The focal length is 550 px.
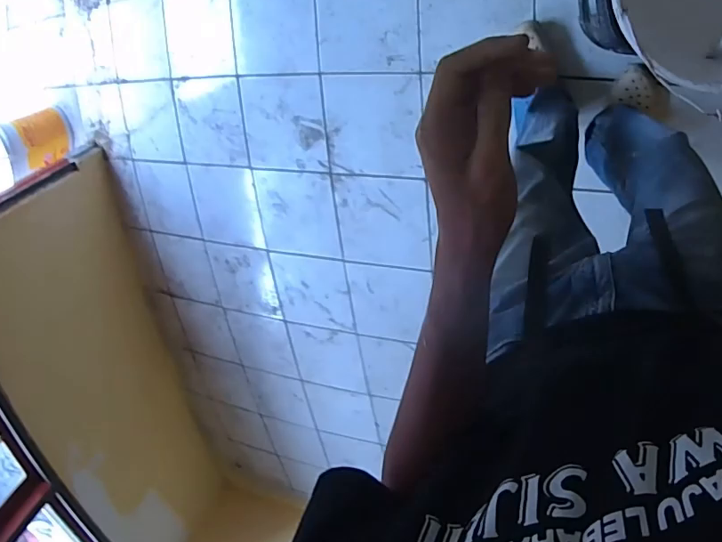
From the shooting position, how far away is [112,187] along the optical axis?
219.0 centimetres

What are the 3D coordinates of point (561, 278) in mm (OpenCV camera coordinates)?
(235, 12, 615)

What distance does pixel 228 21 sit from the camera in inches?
62.15

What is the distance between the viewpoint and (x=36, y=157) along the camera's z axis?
2.06 m

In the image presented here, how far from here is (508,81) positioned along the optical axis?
1.081ft

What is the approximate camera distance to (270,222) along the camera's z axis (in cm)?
189.1

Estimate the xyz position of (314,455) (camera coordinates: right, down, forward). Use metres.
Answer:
(-0.258, 0.889, 2.545)

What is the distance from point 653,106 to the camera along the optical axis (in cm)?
114.2

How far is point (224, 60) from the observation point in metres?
1.66

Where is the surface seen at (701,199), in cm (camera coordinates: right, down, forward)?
(46.3, -9.0, 63.6)

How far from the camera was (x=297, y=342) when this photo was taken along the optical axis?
2175 millimetres

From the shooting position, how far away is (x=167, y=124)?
184.1 cm
